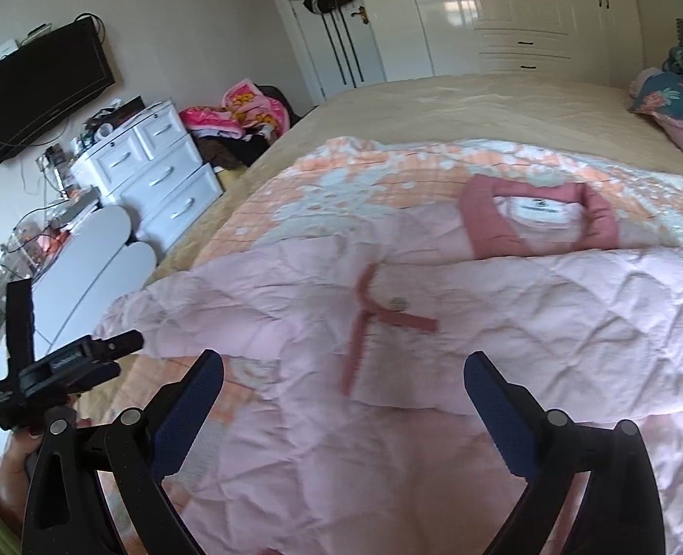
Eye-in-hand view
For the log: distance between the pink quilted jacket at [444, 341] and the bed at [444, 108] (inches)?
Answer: 33.0 in.
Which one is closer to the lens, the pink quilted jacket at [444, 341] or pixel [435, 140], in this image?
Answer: The pink quilted jacket at [444, 341].
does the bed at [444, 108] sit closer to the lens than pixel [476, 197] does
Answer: No.
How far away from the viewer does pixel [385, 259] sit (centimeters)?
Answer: 34.4 cm.
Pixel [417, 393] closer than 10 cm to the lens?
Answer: No.
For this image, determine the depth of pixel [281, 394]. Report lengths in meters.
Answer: 0.258 m.
